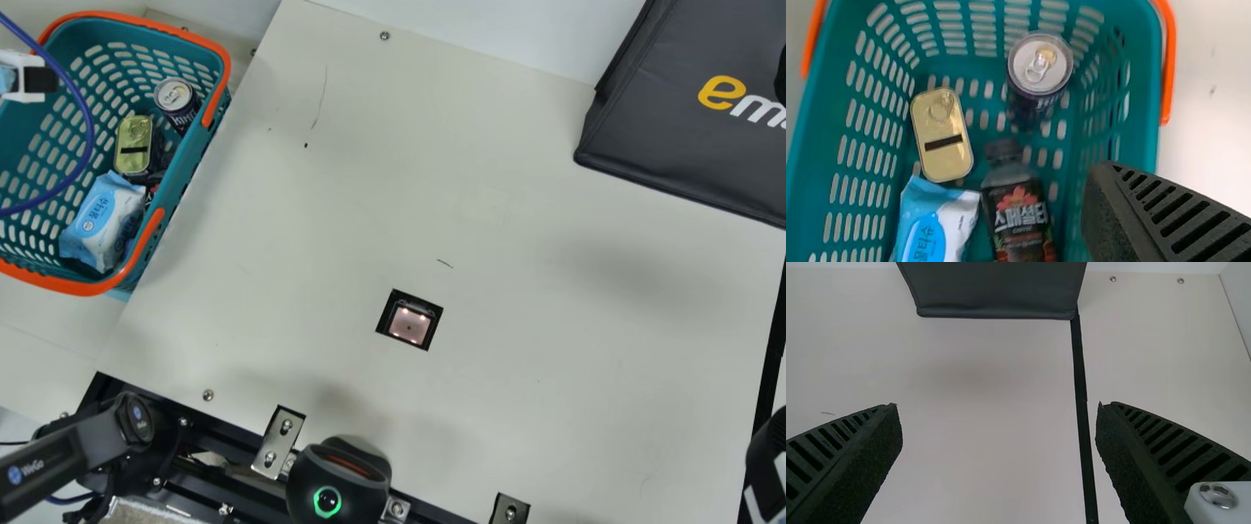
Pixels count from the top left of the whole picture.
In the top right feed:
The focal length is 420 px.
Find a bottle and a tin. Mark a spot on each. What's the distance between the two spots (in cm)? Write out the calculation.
Bottle: pixel (1021, 229), depth ≈ 41.0 cm
Tin: pixel (941, 135), depth ≈ 45.7 cm
Gap across the image ≈ 12.1 cm
Depth gap = 45.7 - 41.0 = 4.7 cm
Straight-line distance = sqrt(gap across the image^2 + depth gap^2) = sqrt(12.1^2 + 4.7^2) = 13.0 cm
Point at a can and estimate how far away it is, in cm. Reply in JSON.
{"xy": [1039, 66], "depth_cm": 35.1}
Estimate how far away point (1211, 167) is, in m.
0.336
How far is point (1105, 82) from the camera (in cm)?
39.4
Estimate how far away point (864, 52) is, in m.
0.383
